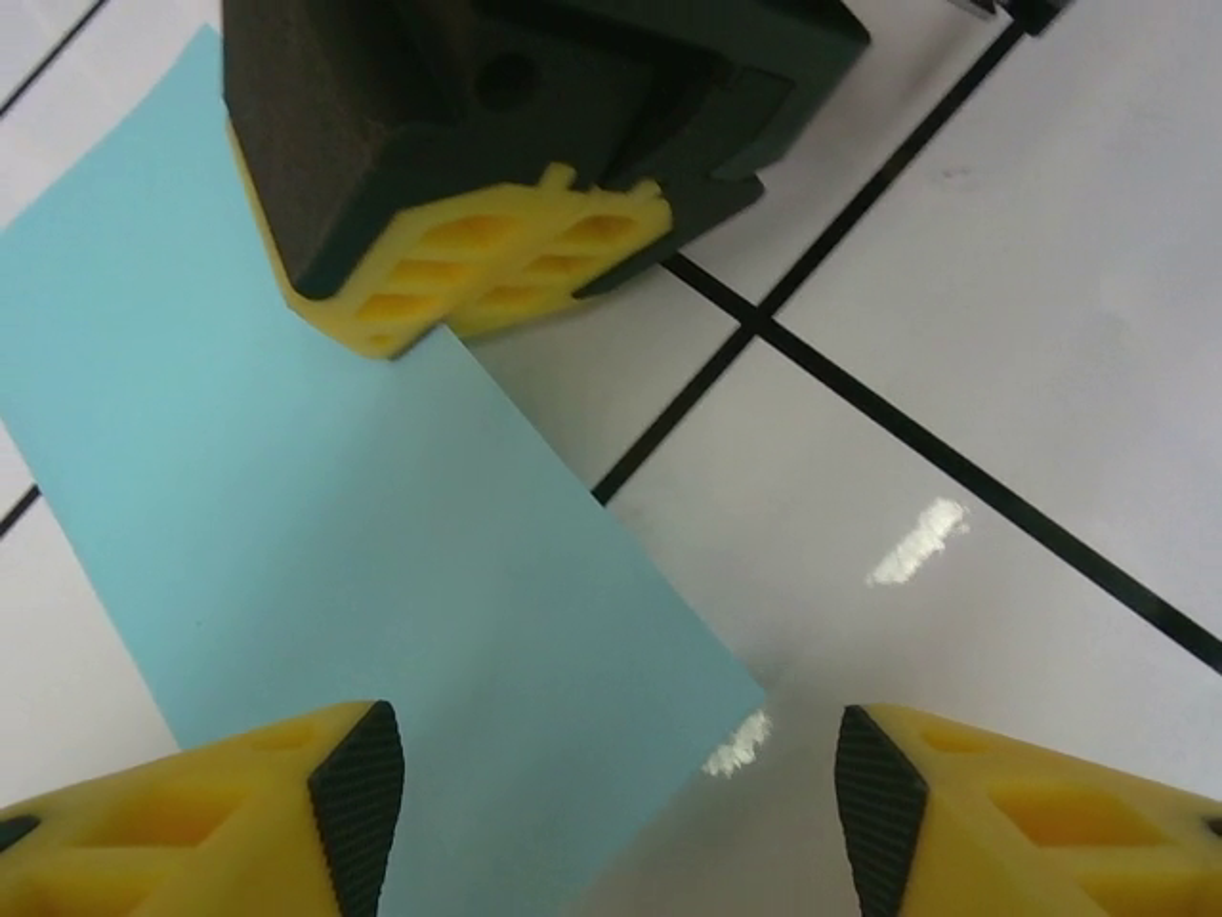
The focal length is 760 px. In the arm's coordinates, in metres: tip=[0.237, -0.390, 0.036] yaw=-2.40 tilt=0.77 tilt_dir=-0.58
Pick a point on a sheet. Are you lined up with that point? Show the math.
Sheet: at (346, 537)
Going straight down, the gripper lands at: (657, 725)
Error right in the image: about -0.058 m
Error up in the image: about 0.031 m
Image right, in the arm's axes = (cos(yaw), sin(yaw)) = (cos(-2.40), sin(-2.40)) = (-0.737, -0.675)
Image up, in the arm's axes = (-sin(yaw), cos(yaw)) = (0.675, -0.737)
Move = error right * image right + error up * image up = -0.058 * (-0.737, -0.675) + 0.031 * (0.675, -0.737) = (0.064, 0.016) m
Goal = tip + move = (0.237, -0.390) + (0.064, 0.016) = (0.301, -0.374) m
Distance to move = sqrt(0.064^2 + 0.016^2) = 0.066 m
Lined up (within 0.02 m)? 0.066 >= 0.02, so no
